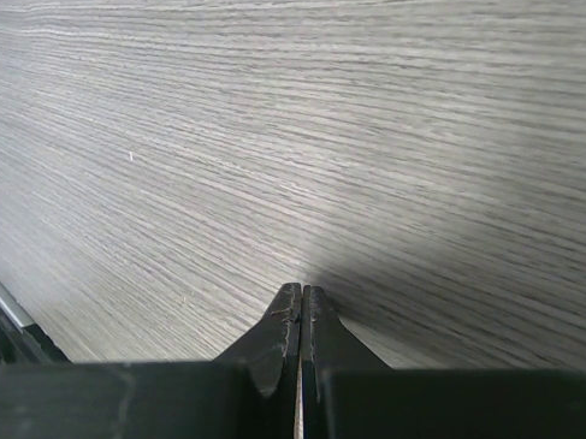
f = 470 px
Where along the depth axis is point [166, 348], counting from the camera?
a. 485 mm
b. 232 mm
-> b
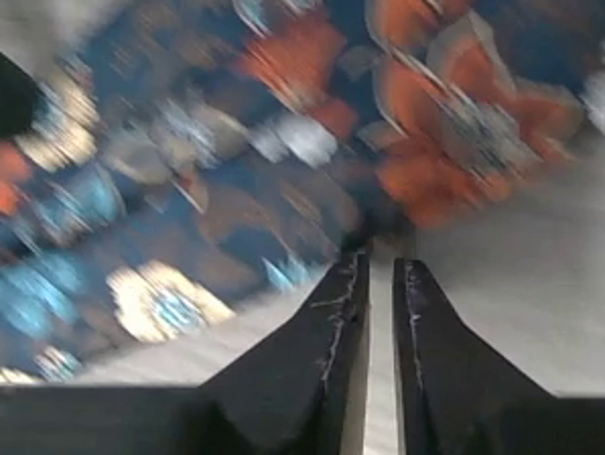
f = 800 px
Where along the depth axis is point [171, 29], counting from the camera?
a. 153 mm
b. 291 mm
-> a
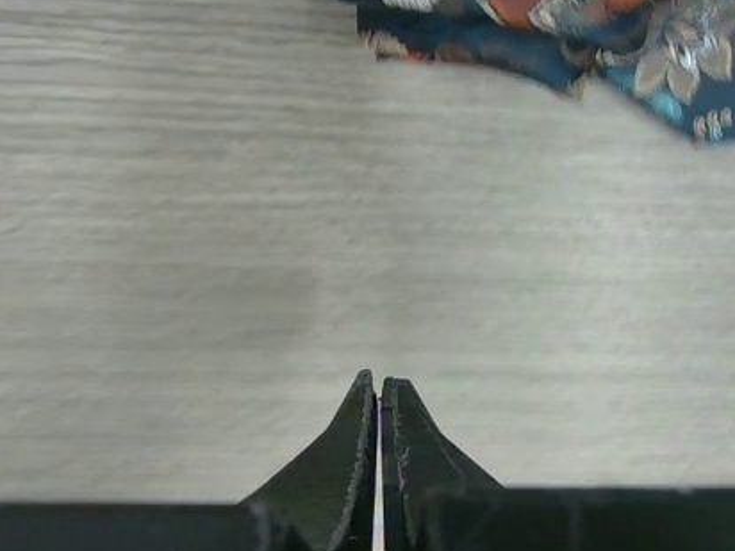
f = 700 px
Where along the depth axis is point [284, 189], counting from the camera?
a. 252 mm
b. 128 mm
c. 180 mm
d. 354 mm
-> c
